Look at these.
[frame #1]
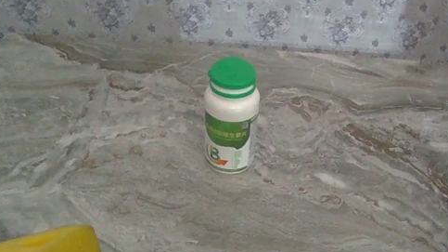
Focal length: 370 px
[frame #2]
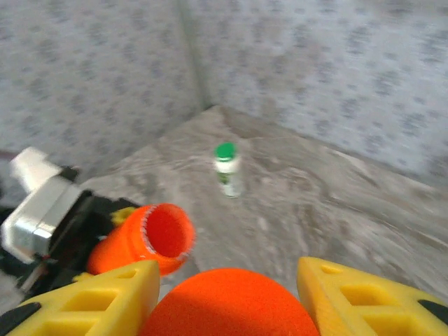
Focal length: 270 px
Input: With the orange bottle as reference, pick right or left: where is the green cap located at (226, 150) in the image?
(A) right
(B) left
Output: (A) right
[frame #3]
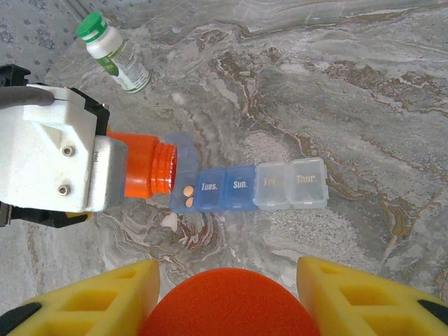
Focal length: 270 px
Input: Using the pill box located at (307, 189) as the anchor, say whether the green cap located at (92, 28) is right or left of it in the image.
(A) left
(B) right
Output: (A) left
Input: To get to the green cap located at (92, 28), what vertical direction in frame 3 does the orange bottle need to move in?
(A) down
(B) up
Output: (B) up
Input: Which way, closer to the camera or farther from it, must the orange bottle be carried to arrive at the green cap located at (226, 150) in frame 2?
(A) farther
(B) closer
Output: (A) farther
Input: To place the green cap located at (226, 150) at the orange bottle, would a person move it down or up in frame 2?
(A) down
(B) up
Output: (A) down
